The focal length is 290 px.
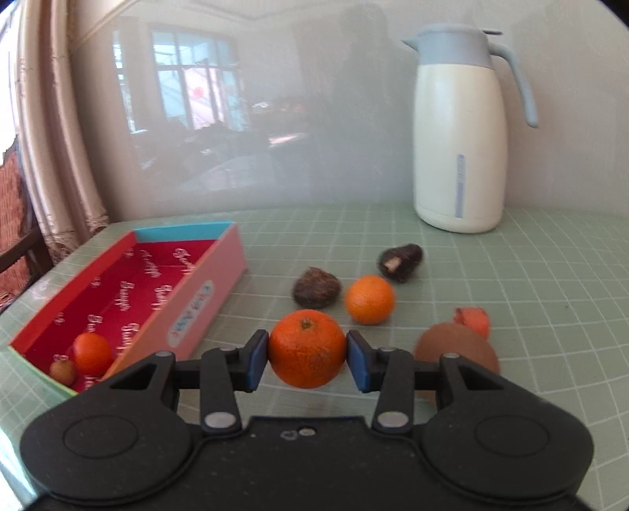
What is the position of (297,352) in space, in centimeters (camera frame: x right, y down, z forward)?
(-0.5, 3.3, 11.2)

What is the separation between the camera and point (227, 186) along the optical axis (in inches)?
20.19

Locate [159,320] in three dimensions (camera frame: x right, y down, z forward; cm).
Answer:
(-10.1, 3.5, 17.8)

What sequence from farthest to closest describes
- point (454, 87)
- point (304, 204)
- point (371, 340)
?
point (304, 204) > point (454, 87) > point (371, 340)

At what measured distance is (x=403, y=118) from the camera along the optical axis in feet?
1.23

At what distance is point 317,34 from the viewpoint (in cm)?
33.5

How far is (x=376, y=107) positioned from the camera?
37.7cm

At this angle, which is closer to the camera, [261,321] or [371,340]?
[371,340]

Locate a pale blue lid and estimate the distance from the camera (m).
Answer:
(455, 48), 0.219 m

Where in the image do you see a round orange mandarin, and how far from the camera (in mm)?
(308,348), 112 mm

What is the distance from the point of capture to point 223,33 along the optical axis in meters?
0.36

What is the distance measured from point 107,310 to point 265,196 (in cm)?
32.7

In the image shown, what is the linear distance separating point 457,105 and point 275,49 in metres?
0.29

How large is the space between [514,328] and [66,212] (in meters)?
0.84

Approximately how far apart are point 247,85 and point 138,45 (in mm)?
293

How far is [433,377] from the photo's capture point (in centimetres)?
8.3

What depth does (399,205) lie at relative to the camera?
41.2 centimetres

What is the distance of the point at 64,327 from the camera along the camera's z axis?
0.22m

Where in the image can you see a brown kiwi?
[458,348]

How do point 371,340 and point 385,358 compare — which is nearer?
point 385,358
